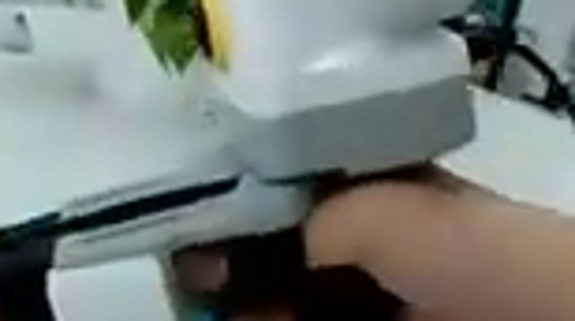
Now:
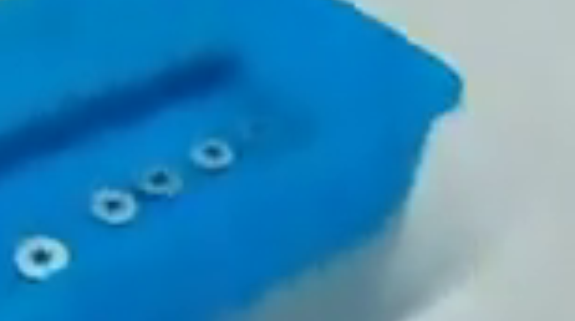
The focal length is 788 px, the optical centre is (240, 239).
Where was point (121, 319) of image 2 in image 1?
out of view
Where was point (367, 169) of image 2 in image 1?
out of view
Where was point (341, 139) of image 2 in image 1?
out of view
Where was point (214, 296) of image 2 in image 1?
out of view
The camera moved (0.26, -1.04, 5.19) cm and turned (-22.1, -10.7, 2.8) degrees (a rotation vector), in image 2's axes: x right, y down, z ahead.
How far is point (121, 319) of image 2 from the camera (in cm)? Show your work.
Match in image 1: out of view, so can't triangulate
Depth ≈ 18.8 cm
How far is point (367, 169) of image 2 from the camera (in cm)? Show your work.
Match in image 1: out of view, so can't triangulate
Depth ≈ 22.7 cm
